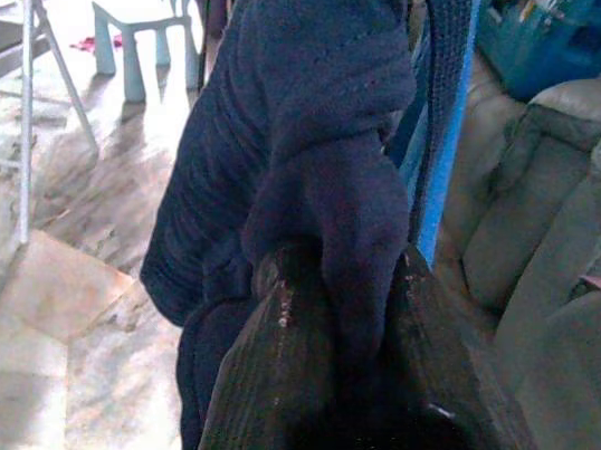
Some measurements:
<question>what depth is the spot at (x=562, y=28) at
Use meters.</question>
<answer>Roughly 0.869 meters from the viewpoint.</answer>
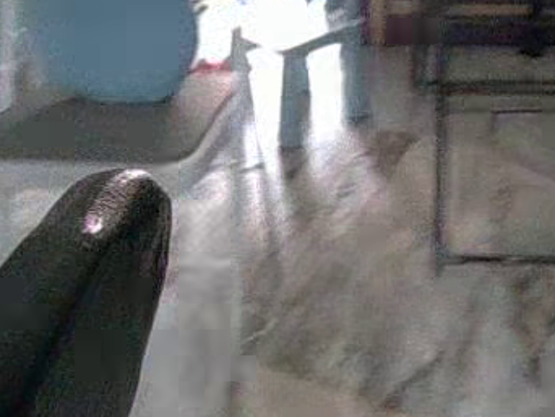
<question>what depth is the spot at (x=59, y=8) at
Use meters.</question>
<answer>Roughly 1.027 meters from the viewpoint.</answer>
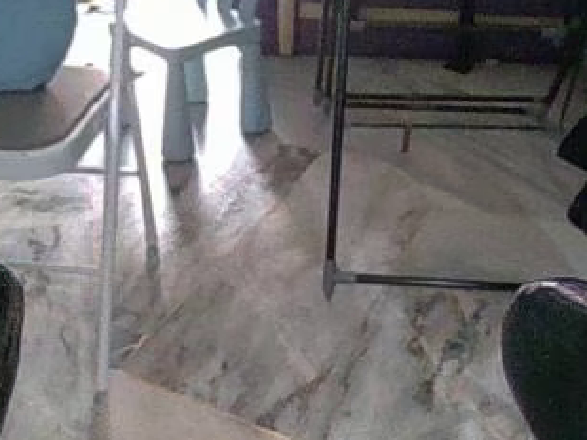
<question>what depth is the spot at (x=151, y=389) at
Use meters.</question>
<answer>Roughly 1.160 meters from the viewpoint.</answer>
